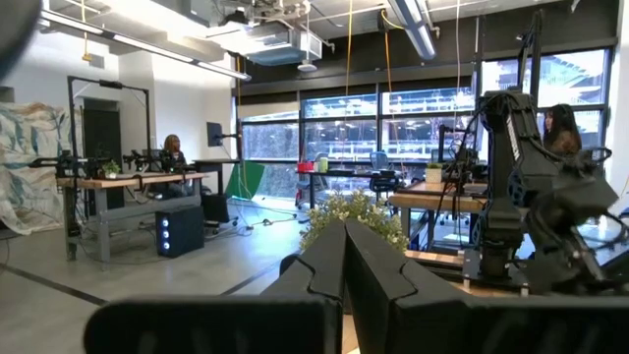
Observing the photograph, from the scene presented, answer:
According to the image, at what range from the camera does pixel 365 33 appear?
5074mm

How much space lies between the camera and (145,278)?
9.687ft

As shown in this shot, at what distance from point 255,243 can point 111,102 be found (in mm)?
2922

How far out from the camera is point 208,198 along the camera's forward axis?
455.2 centimetres

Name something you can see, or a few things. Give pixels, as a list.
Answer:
- seated person (176, 152)

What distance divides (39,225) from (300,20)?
16.341 feet

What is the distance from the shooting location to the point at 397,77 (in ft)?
15.915

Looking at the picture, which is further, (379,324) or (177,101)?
(177,101)

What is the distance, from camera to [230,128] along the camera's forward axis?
19.745ft

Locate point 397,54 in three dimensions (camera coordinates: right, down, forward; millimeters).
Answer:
(1225, -1911, 4826)

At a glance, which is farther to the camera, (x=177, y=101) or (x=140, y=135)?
(x=177, y=101)

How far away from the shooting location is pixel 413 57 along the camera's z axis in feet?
15.507

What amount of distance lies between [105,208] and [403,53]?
4.419m

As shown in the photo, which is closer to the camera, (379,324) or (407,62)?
(379,324)

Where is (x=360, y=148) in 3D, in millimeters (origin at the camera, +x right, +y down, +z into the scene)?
(708, -513, 5237)

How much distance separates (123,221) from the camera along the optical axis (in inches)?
151.69

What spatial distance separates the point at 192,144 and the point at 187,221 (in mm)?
2251

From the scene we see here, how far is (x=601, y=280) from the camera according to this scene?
396mm
